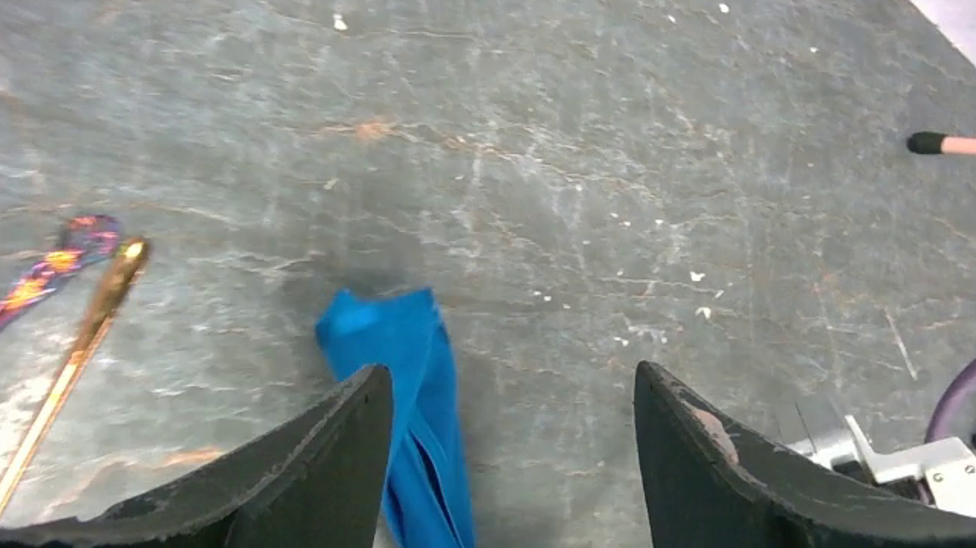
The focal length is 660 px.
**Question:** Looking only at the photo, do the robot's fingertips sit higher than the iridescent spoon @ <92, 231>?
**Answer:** No

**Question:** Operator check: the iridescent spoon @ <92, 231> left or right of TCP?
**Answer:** Left

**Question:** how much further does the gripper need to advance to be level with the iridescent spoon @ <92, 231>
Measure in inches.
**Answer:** Approximately 4.7 inches

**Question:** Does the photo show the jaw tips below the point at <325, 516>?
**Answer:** No

